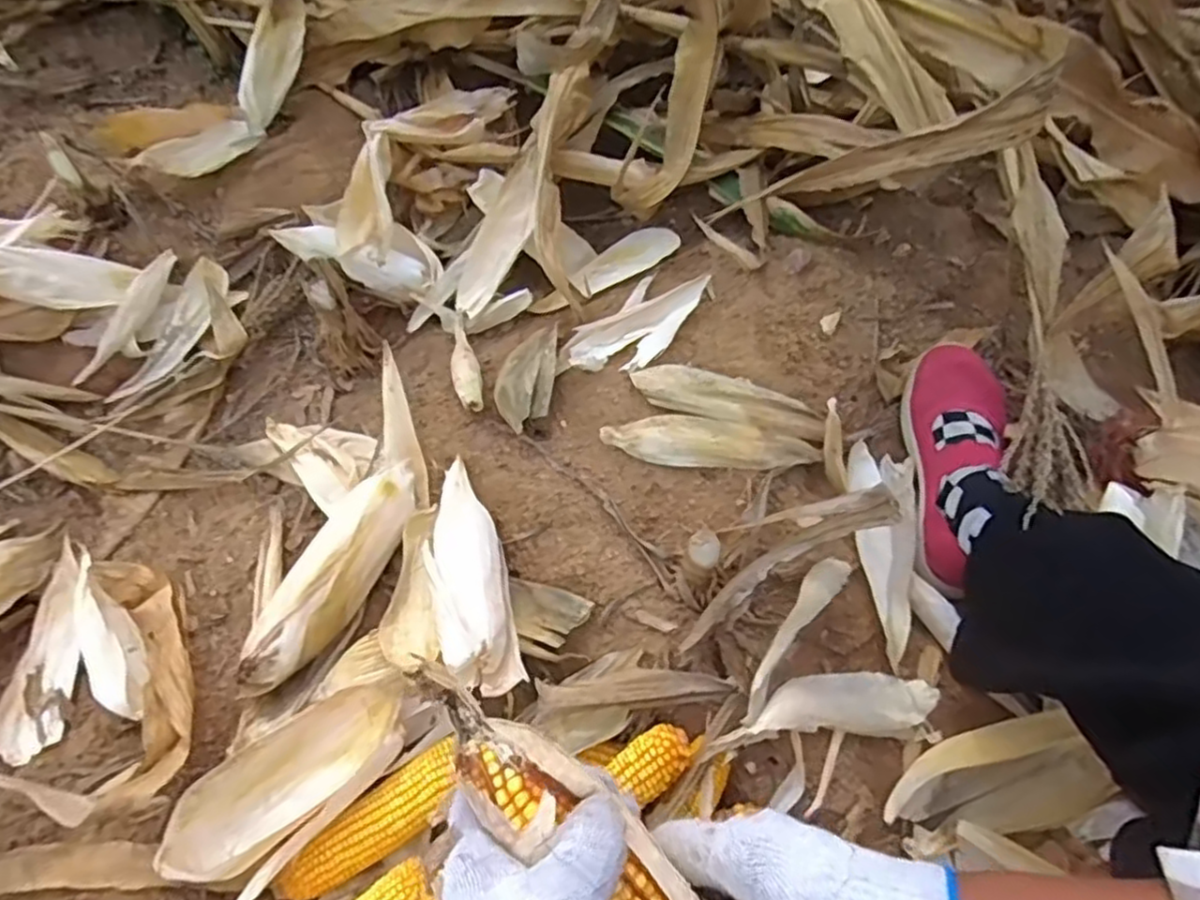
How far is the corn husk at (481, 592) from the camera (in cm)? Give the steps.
Edges: (453, 462), (498, 697)
True span: about 23.4 cm
Span in pixels = sqrt((498 - 453)^2 + (697 - 462)^2) = 239 px
Focal length: about 710 px
Depth = focal length * true span / span in pixels = 710 * 23.4 / 239 = 69.5 cm
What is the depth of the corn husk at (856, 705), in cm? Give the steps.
Edges: (768, 703), (936, 706)
True span: about 14.9 cm
Span in pixels = sqrt((936 - 768)^2 + (706 - 703)^2) = 168 px
Depth = focal length * true span / span in pixels = 710 * 14.9 / 168 = 63.0 cm
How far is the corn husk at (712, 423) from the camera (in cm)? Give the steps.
Edges: (626, 423), (819, 461)
True span: about 20.9 cm
Span in pixels = sqrt((819 - 626)^2 + (461 - 423)^2) = 197 px
Depth = focal length * true span / span in pixels = 710 * 20.9 / 197 = 75.3 cm
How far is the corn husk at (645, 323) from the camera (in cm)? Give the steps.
Edges: (562, 352), (704, 293)
True span: about 17.9 cm
Span in pixels = sqrt((704 - 562)^2 + (352 - 293)^2) = 154 px
Depth = focal length * true span / span in pixels = 710 * 17.9 / 154 = 82.5 cm
